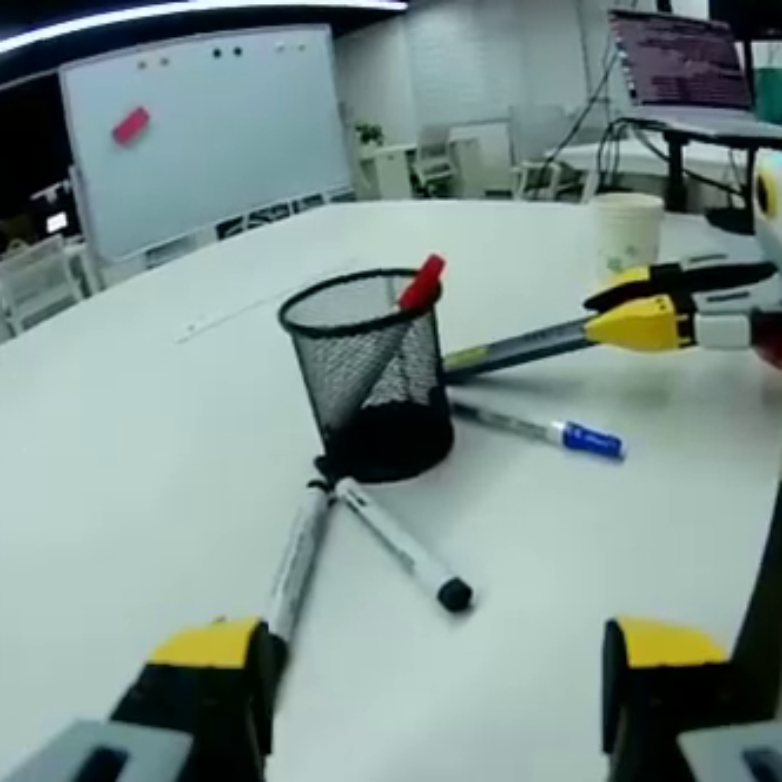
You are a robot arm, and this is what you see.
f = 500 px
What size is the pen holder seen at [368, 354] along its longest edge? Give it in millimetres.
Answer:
125 millimetres
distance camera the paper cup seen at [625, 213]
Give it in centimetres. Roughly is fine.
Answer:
41 centimetres
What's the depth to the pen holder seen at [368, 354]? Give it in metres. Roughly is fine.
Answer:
0.24 metres
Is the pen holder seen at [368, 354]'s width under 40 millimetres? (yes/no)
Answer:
no
